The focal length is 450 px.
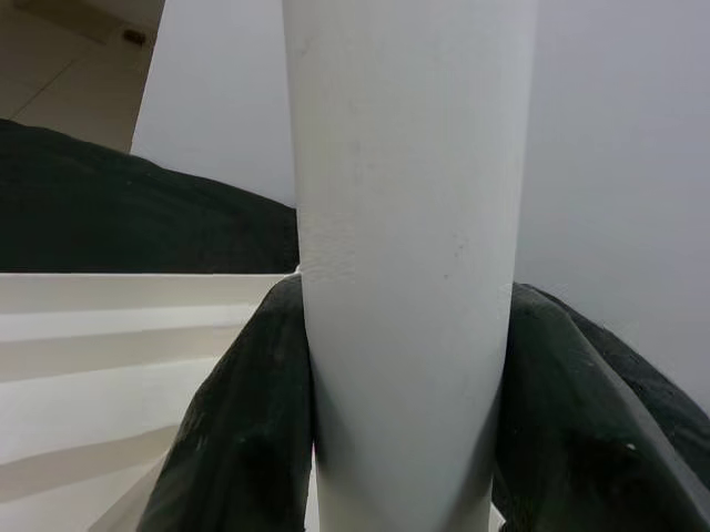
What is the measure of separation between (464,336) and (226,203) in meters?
0.472

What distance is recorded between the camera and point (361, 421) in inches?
2.59

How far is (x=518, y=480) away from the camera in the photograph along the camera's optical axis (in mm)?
64

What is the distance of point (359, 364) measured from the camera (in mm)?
64

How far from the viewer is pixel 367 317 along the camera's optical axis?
0.063m

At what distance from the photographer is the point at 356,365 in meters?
0.064

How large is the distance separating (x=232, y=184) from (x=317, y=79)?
0.459 meters

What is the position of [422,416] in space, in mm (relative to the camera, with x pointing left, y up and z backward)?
(-9, -21, -63)

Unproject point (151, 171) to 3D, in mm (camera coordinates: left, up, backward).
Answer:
(224, 102, -492)

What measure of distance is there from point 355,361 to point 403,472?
0.058ft

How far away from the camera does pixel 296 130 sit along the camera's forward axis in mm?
64

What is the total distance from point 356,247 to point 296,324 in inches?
0.68

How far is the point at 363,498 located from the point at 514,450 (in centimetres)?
2.4

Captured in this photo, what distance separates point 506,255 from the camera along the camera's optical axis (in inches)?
2.53

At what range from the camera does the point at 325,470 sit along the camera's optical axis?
0.241ft

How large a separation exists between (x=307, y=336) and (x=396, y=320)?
16mm

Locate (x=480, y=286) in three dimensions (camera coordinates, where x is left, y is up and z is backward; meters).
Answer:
(-0.017, -0.003, -0.062)

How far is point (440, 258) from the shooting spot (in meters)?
0.059
